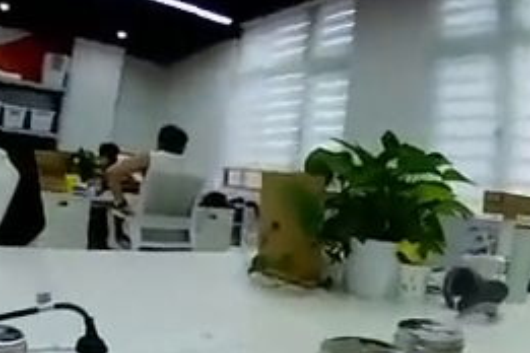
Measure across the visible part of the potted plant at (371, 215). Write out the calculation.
Actual span: about 29.5 cm
Opposite edges: (321, 228), (455, 196)
Span in pixels = sqrt((455 - 321)^2 + (228 - 196)^2) = 138 px
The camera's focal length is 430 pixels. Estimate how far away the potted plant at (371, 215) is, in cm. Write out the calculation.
Depth = focal length * actual span / span in pixels = 430 * 29.5 / 138 = 91.9 cm
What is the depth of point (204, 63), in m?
4.966
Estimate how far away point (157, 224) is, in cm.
264.0
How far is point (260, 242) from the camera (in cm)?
100.7
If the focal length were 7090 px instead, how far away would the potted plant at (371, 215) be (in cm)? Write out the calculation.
Depth = focal length * actual span / span in pixels = 7090 * 29.5 / 138 = 1515.6 cm
